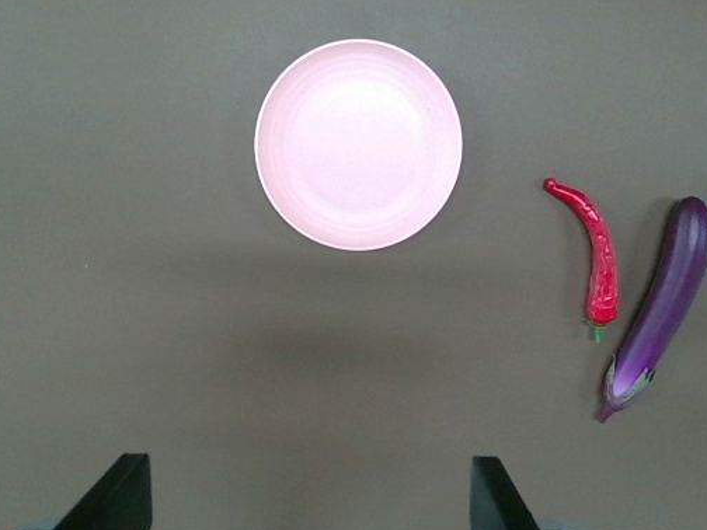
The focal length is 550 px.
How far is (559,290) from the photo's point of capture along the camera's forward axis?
0.571 m

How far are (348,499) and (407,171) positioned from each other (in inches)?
14.78

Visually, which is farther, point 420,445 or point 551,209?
point 420,445

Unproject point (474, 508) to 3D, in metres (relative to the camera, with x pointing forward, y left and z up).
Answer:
(0.147, -0.033, -0.066)

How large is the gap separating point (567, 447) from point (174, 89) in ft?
1.857

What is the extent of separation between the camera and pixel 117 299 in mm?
574

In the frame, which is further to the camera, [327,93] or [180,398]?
[180,398]

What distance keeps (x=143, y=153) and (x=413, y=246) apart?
0.288 m

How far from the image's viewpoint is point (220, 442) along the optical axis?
0.607 m

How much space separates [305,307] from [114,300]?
0.204 metres

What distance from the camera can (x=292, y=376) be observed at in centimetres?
59.1

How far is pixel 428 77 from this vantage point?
509 millimetres

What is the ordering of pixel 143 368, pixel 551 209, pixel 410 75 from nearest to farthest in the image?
pixel 410 75 → pixel 551 209 → pixel 143 368

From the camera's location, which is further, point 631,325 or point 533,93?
point 631,325

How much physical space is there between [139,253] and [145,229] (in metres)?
0.026

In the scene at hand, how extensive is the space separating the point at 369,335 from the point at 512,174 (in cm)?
22.2

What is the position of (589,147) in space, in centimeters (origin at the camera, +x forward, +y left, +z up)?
(54.1, -23.5, 11.7)

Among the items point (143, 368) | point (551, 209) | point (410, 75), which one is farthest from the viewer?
point (143, 368)

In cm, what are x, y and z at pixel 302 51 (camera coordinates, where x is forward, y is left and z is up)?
(52.2, 5.0, 20.7)

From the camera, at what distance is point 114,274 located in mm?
568

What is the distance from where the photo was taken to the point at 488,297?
0.572m

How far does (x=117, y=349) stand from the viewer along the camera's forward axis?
0.586m

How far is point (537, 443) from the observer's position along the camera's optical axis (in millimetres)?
606
